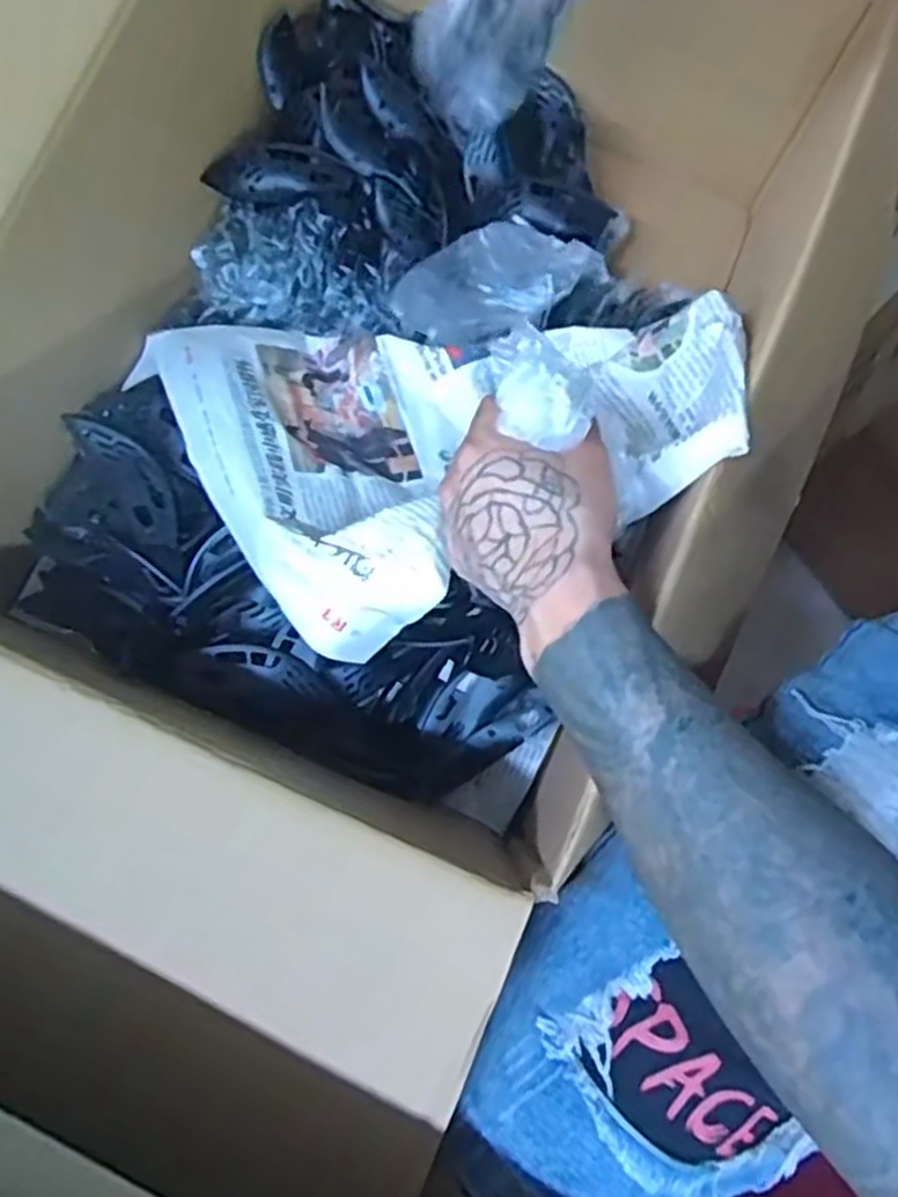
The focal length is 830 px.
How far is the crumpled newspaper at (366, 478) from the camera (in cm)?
46.0
